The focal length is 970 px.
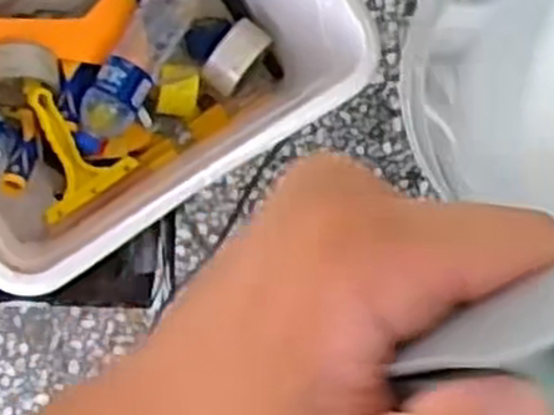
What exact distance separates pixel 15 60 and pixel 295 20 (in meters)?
0.305

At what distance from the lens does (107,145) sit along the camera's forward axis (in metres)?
1.087

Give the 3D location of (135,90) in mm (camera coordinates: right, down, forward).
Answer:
(-158, -131, 1081)

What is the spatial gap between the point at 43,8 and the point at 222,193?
0.999ft

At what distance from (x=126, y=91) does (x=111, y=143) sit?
0.062 metres

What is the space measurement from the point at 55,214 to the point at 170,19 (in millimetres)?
261

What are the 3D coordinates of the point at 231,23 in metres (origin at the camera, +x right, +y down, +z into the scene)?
(-0.053, -0.215, 1.135)

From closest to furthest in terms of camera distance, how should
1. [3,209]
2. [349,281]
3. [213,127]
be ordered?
[349,281]
[3,209]
[213,127]

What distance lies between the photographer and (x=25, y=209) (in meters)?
1.048

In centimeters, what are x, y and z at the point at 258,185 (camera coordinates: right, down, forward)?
(-2.2, -2.7, 119.3)

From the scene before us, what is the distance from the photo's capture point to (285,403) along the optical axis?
0.181m

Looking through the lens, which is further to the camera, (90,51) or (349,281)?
(90,51)

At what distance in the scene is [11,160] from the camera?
1.025 meters

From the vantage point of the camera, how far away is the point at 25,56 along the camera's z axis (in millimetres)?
1037

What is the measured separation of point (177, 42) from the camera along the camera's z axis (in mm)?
1120

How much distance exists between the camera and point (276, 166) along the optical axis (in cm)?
120.5

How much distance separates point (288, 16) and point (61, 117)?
272 mm

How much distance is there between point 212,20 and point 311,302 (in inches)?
38.75

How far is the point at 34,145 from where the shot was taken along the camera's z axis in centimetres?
104.2

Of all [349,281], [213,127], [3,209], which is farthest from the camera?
[213,127]

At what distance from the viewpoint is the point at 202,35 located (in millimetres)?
1131

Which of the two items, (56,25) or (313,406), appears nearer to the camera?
(313,406)
